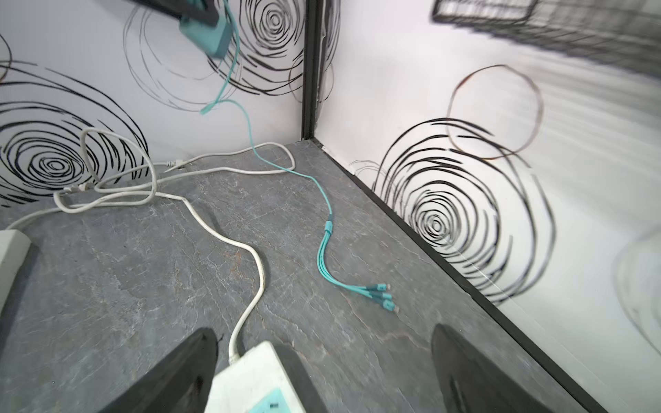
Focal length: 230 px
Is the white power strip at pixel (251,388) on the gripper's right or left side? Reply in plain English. Left, as far as I can tell.
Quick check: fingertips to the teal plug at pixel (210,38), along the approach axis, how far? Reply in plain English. 24.6 centimeters more.
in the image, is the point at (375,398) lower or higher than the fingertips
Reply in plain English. The point at (375,398) is lower in the image.
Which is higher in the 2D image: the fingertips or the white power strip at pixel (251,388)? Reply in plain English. In the 2D image, the fingertips appear higher than the white power strip at pixel (251,388).
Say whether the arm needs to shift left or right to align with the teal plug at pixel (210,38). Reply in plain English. From what I can see, left.
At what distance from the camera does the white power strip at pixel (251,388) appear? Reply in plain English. It's 22.8 centimeters away.
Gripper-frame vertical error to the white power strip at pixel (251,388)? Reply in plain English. Around 16.4 centimeters down, I think.
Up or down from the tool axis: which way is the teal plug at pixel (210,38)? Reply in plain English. Go up.
